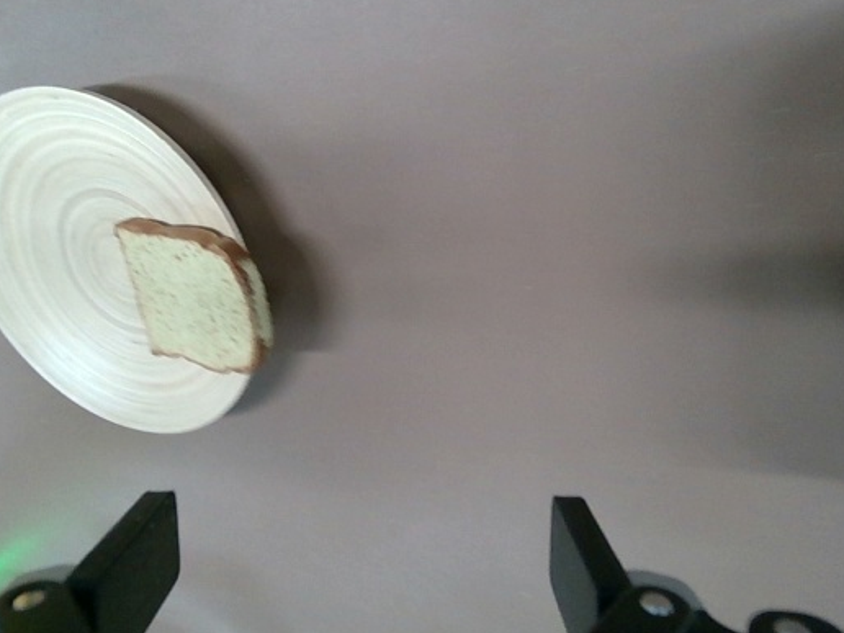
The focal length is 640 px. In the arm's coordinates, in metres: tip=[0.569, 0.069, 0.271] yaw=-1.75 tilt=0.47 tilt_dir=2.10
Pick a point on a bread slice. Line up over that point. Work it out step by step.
Bread slice: pixel (195, 277)
Going straight down, the gripper lands at: (542, 210)
Gap right in the image ≈ -0.232 m
Gap up in the image ≈ -0.057 m
Image right, in the arm's axes = (cos(yaw), sin(yaw)) = (cos(-1.75), sin(-1.75)) = (-0.178, -0.984)
Image up, in the arm's axes = (-sin(yaw), cos(yaw)) = (0.984, -0.178)
Move = gap right * image right + gap up * image up = -0.232 * (-0.178, -0.984) + (-0.057) * (0.984, -0.178) = (-0.015, 0.238) m
Goal = tip + move = (0.569, 0.069) + (-0.015, 0.238) = (0.554, 0.307) m
Length of the move = sqrt((-0.015)^2 + 0.238^2) = 0.238 m
Already lined up (within 0.02 m)? 0.238 >= 0.02, so no
